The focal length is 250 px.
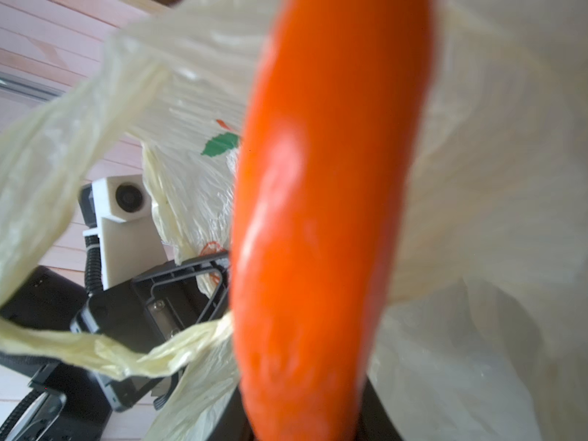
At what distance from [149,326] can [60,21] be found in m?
0.779

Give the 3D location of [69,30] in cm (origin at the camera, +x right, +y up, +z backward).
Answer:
(-53.1, 42.4, -58.6)

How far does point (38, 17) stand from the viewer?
568 millimetres

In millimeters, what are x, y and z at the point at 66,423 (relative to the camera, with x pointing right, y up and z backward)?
(-186, -156, -207)

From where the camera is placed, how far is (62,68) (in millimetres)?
685

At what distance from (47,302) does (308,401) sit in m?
0.237

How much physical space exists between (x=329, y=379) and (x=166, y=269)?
0.433 ft

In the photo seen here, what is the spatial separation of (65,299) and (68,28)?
0.703 m

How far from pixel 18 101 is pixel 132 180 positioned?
3.069 ft

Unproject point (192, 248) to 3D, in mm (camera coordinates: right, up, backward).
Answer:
(-67, -17, -164)

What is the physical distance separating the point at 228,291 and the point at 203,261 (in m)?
0.023

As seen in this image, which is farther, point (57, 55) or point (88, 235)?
point (57, 55)

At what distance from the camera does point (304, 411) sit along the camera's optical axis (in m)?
0.063

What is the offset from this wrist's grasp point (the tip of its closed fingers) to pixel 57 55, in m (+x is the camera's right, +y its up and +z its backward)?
(-0.619, 0.455, -0.554)

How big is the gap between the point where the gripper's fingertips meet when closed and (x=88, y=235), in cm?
18.0

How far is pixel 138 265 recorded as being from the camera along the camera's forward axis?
181mm

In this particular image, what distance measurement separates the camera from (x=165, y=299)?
16.8 centimetres

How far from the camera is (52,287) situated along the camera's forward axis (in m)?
0.204

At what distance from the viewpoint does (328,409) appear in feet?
0.205

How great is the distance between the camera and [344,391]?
64mm

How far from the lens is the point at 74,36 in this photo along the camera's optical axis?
599 mm
